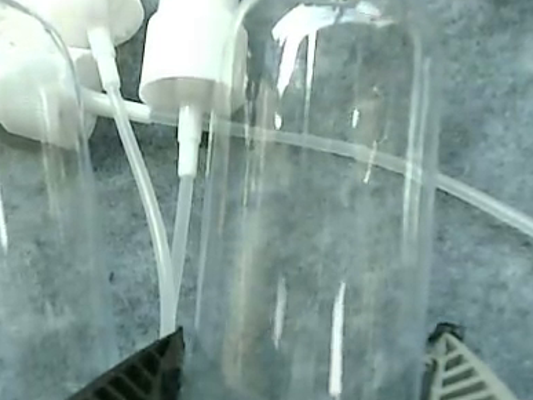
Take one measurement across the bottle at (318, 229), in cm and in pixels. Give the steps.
Actual size ≈ 4.8 cm
Opposite edges: (205, 218), (429, 241)
Apparent size = √((429 - 205)² + (241 - 218)²) = 225 px
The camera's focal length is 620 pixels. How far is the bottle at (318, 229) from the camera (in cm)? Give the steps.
Distance from the camera = focal length × actual size / apparent size = 620 × 4.8 / 225 = 13.2 cm
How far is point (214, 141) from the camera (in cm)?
13.9
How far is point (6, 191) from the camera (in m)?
0.16
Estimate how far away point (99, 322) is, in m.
0.15
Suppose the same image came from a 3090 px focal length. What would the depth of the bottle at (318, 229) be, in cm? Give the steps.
Distance from the camera = focal length × actual size / apparent size = 3090 × 4.8 / 225 = 65.9 cm
